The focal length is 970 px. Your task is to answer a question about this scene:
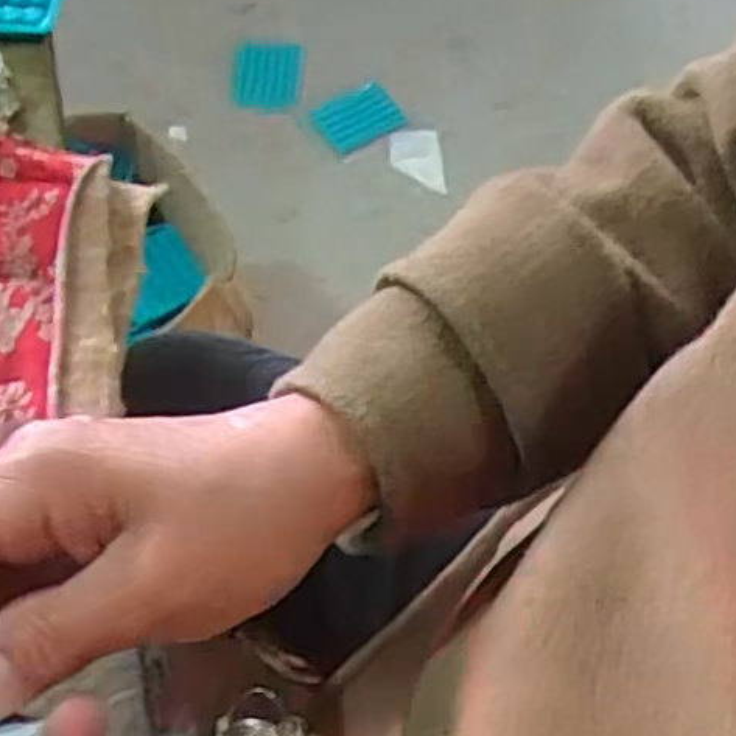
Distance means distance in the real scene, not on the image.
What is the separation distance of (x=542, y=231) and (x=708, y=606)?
0.120 meters

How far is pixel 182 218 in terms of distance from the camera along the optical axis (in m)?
1.042

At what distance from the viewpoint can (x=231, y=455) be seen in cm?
24.3

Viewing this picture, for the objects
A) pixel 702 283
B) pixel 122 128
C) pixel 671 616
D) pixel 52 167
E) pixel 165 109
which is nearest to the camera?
pixel 671 616

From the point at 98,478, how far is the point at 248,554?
41mm

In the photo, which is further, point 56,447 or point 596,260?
point 596,260

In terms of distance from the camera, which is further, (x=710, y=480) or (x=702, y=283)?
(x=702, y=283)

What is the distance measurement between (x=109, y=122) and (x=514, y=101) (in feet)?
2.612

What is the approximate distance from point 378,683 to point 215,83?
1199 millimetres

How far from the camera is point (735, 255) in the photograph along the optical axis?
299 millimetres

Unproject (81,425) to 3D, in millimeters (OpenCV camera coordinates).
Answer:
(-72, 14, 239)

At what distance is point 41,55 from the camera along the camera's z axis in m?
0.499

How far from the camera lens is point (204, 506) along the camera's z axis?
23.1 centimetres

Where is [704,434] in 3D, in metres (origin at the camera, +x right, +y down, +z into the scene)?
(0.073, 0.015, 0.215)

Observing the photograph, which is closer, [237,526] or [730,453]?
[730,453]

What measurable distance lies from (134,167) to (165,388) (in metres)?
0.592

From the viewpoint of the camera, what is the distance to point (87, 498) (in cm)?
23.0

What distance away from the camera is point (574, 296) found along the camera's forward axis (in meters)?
0.284

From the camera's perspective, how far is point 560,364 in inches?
11.15

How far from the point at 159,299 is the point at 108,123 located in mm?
186

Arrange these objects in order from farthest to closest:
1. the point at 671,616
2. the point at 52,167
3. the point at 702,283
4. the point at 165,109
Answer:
1. the point at 165,109
2. the point at 52,167
3. the point at 702,283
4. the point at 671,616

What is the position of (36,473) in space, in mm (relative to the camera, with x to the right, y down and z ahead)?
(-79, 25, 226)

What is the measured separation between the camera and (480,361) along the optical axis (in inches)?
10.82
